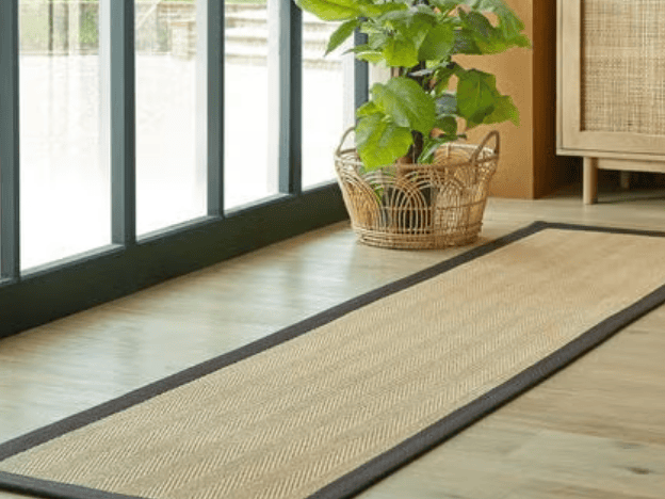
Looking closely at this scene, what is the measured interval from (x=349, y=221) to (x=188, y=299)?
1.13 m

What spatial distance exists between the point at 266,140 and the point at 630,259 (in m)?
1.02

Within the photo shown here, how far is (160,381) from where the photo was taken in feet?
10.3

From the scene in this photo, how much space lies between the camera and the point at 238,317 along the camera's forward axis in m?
3.69

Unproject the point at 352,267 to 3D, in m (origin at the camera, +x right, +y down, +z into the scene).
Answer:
(0.05, 0.04, 4.23)

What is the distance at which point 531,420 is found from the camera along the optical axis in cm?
289

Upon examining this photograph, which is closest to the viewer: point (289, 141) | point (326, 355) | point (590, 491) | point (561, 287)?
point (590, 491)

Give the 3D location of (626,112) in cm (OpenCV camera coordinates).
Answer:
(85, -40, 499)

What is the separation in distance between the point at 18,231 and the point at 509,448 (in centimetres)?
128

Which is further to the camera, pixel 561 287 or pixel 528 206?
pixel 528 206

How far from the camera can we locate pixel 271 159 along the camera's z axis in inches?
182

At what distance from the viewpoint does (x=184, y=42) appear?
412 cm

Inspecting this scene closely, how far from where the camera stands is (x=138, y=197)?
4021mm

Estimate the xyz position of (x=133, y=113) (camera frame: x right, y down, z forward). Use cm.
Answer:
(-45, -30, 390)

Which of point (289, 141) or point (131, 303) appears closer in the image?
point (131, 303)

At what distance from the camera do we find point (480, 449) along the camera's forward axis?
8.95ft

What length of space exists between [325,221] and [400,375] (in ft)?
5.57

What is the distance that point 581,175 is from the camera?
18.3 feet

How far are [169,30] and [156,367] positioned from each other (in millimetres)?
1083

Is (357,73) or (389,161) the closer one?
(389,161)

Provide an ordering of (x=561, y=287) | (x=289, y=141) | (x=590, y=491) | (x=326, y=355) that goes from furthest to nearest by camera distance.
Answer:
(x=289, y=141) → (x=561, y=287) → (x=326, y=355) → (x=590, y=491)

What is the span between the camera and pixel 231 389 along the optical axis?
10.1 ft

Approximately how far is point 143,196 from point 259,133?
0.59m
